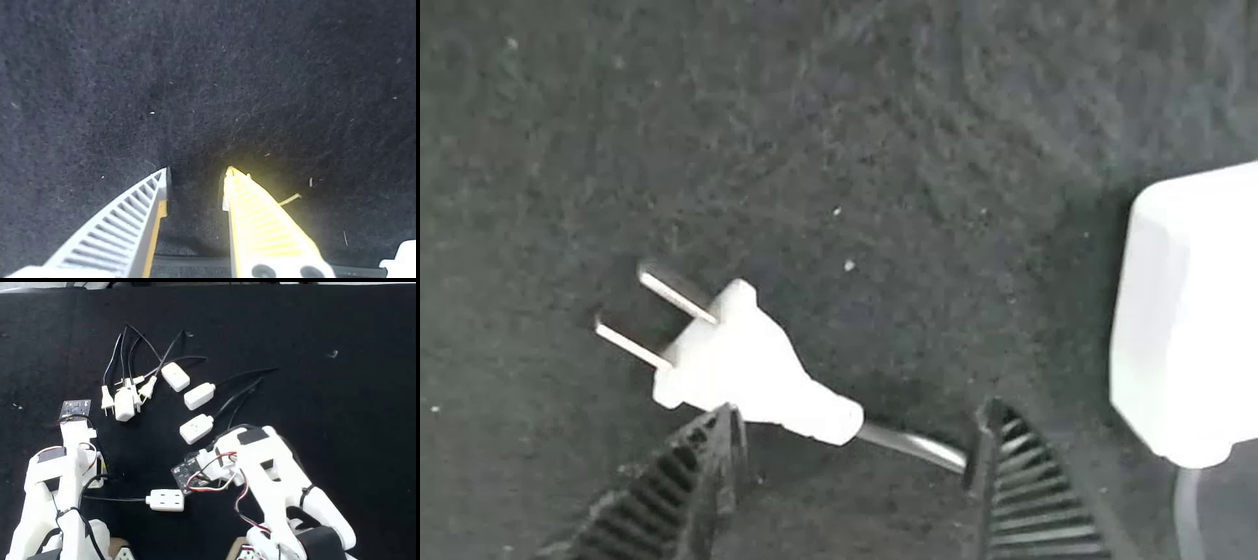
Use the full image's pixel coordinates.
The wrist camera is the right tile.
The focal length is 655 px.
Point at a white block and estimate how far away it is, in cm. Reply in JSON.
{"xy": [1187, 311], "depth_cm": 11.0}
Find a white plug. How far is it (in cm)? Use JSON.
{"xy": [731, 364], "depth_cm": 11.4}
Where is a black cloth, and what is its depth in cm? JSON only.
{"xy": [507, 144], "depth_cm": 9.7}
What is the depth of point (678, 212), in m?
0.106
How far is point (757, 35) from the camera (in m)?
0.094
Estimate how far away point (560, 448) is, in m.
0.125
